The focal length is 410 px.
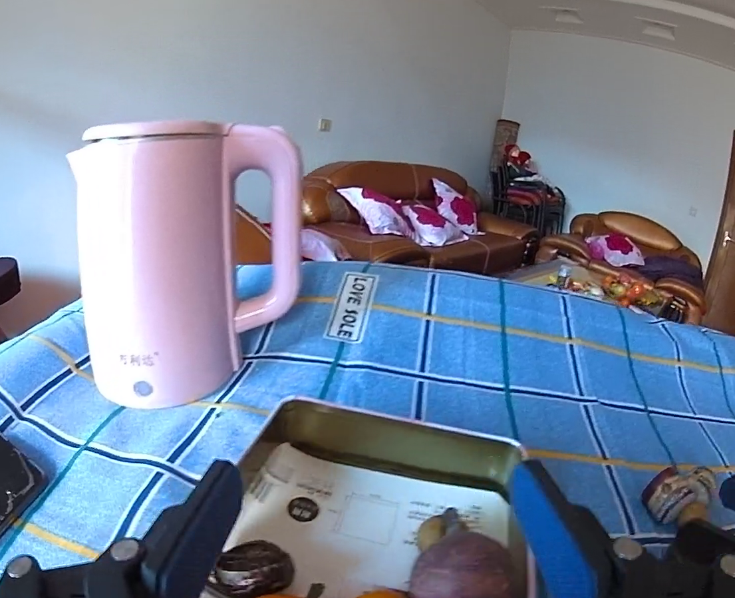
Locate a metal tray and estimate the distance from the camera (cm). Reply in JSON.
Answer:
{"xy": [387, 429], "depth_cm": 23.4}

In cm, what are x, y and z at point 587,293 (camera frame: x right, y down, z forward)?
(104.4, -5.6, 174.0)

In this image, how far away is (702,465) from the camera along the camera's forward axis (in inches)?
9.91

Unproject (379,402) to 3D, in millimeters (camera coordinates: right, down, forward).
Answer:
(9, 82, 316)

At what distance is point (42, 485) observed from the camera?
0.18 metres

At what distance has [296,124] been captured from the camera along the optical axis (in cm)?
250.8

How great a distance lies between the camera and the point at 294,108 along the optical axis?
2450 mm

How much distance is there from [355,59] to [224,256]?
2.93 meters

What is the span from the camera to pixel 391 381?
34.0 centimetres

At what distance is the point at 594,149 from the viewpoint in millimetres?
3605

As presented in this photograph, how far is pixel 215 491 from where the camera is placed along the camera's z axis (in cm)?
9.6

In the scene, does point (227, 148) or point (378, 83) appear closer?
point (227, 148)

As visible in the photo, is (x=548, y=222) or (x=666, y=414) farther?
(x=548, y=222)

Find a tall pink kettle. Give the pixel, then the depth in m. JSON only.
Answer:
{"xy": [174, 276], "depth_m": 0.270}

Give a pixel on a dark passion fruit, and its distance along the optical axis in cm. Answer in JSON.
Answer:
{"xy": [254, 573], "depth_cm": 14.1}

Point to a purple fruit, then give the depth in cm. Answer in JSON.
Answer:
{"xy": [463, 583], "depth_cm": 13.1}

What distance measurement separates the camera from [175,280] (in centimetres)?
27.1

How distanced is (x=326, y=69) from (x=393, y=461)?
2.85 metres

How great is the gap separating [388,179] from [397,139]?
1.856 feet

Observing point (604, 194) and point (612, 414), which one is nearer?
point (612, 414)

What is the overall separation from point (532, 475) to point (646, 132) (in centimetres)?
453.7
